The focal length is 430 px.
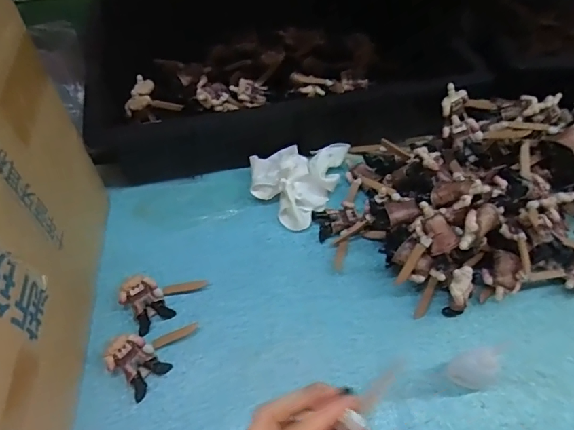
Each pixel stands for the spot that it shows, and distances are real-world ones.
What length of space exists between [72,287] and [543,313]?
442 millimetres

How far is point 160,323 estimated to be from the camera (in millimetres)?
411

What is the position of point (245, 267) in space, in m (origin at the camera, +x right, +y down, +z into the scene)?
(-0.043, 0.054, 0.448)

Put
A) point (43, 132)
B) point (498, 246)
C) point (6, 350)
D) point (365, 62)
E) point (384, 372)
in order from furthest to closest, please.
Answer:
1. point (365, 62)
2. point (498, 246)
3. point (384, 372)
4. point (43, 132)
5. point (6, 350)

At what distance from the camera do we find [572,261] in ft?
1.448

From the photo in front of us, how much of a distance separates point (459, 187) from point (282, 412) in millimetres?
252

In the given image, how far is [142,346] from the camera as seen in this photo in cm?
39.1

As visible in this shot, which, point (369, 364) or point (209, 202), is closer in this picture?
point (369, 364)

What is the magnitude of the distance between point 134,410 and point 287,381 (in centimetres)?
13.3

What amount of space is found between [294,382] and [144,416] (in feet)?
0.429

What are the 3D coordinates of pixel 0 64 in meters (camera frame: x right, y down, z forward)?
(-0.184, -0.097, 0.278)

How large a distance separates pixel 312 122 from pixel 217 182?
168mm

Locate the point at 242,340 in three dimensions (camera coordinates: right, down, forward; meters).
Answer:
(-0.042, 0.117, 0.404)

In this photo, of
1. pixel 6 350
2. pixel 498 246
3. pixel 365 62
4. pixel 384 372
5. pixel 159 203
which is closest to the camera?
pixel 6 350

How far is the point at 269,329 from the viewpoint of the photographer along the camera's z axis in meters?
0.411

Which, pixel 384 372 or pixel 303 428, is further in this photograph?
pixel 384 372

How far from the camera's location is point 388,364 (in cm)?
39.4

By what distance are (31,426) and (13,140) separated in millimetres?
194

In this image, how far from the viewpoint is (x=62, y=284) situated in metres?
0.349

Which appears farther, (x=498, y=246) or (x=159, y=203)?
(x=159, y=203)

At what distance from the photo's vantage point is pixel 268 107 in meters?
0.558

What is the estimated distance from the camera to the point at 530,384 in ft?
1.274

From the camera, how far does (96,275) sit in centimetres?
43.3
